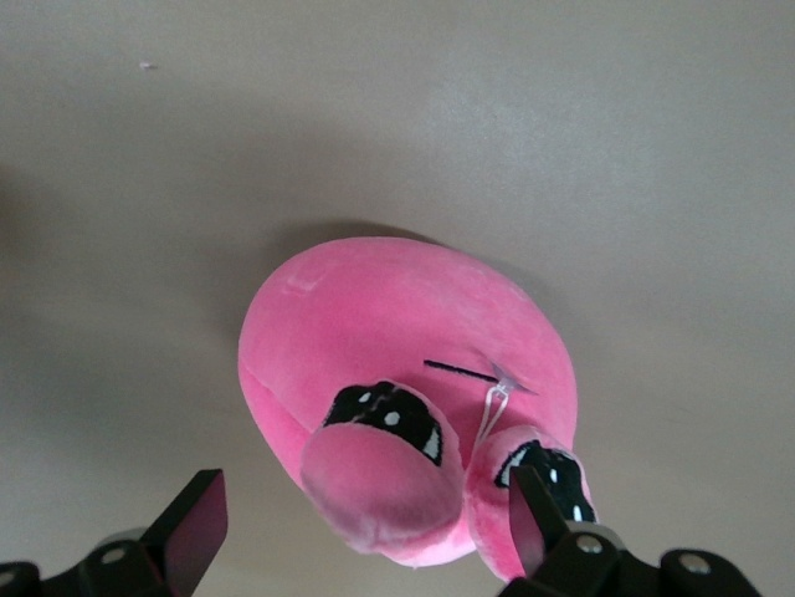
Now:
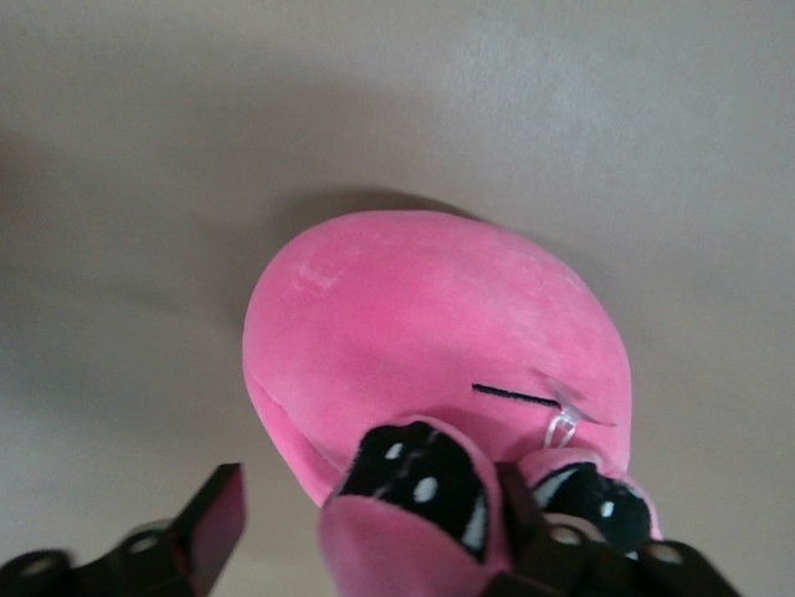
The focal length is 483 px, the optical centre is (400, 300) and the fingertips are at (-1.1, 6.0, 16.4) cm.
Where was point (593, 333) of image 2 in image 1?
[532, 332]
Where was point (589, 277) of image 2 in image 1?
[541, 301]
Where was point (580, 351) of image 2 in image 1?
[519, 343]
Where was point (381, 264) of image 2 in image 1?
[353, 270]
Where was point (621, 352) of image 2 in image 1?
[563, 354]
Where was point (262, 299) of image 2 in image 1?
[256, 305]
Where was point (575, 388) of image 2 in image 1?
[513, 370]
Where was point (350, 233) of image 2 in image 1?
[330, 251]
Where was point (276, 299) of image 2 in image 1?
[267, 303]
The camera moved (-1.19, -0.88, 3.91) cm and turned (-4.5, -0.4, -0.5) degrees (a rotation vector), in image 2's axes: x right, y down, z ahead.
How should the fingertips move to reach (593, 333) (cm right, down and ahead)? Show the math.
Same point in image 1: (532, 332)
Lens distortion: small
Without the rotation = (532, 332) rotated by (4.5, 0.4, 0.5) degrees = (535, 295)
Parallax in x = 535 − 593 = -58 px
Pixels from centre = 535 − 400 = 135 px
Depth = (focal length × move right − pixels from centre × move ahead) / parallax = (483 × (-1.19) − 135 × 3.91) / (-58) = (-574.77 − 527.85) / (-58) = -1102.62 / (-58) = 19.0 cm
Right of the camera = (x − centre x) × depth / focal length = (593 − 400) × 19.0 / 483 = 7.6 cm
Down from the camera = (y − centre y) × depth / focal length = (333 − 300) × 19.0 / 483 = 1.3 cm
From the fingertips = (right, down, depth) − fingertips = (7.6, 1.3, 19.0) − (-1.1, 6.0, 16.4) = (8.7, -4.7, 2.6) cm
Between the fingers? no
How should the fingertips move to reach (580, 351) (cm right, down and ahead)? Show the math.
Same point in image 1: (519, 343)
Lens distortion: small
Without the rotation = (519, 343) rotated by (4.5, 0.4, 0.5) degrees = (522, 306)
Parallax in x = 522 − 580 = -58 px
Pixels from centre = 522 − 400 = 122 px
Depth = (focal length × move right − pixels from centre × move ahead) / parallax = (483 × (-1.19) − 122 × 3.91) / (-58) = (-574.77 − 477.02) / (-58) = -1051.79 / (-58) = 18.1 cm
Right of the camera = (x − centre x) × depth / focal length = (580 − 400) × 18.1 / 483 = 6.7 cm
Down from the camera = (y − centre y) × depth / focal length = (351 − 300) × 18.1 / 483 = 1.9 cm
From the fingertips = (right, down, depth) − fingertips = (6.7, 1.9, 18.1) − (-1.1, 6.0, 16.4) = (7.8, -4.1, 1.7) cm
Between the fingers? no
